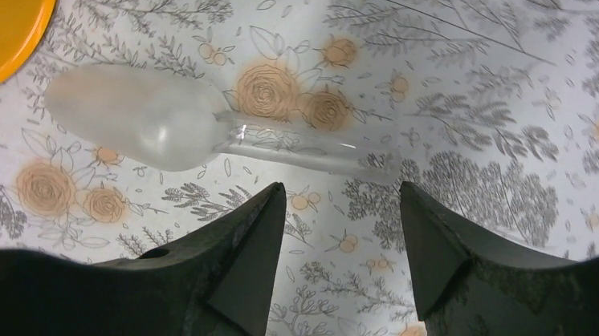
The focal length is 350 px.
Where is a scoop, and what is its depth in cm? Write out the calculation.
Location: (149, 113)
Edges: (45, 94), (399, 173)
Size in the image = sqrt((399 - 45)^2 + (173 - 94)^2) = 363 px
Physical size: about 24.5 cm
Depth = focal length * physical size / size in the image = 350 * 24.5 / 363 = 23.6 cm
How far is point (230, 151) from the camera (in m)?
0.239
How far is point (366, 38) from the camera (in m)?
0.225
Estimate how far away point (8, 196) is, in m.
0.244
